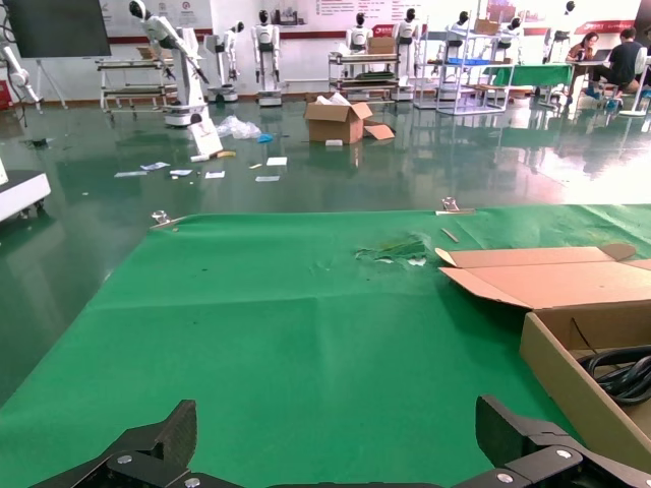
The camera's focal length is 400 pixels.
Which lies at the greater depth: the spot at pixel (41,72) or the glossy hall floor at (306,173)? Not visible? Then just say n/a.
the spot at pixel (41,72)
